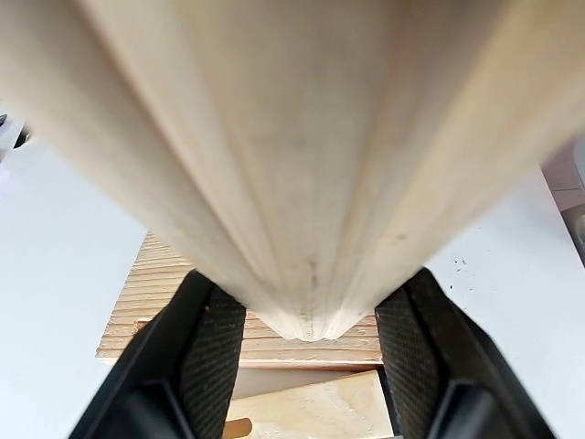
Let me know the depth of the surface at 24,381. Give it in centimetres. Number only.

25.6

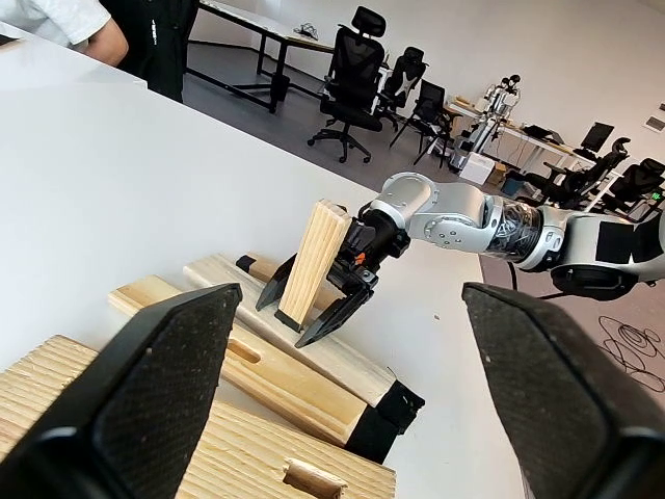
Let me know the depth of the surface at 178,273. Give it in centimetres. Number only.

29.6

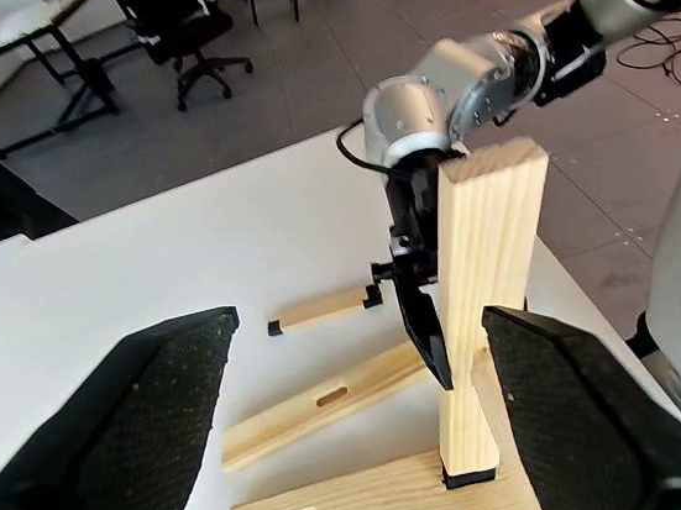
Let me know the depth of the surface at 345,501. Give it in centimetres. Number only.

26.2

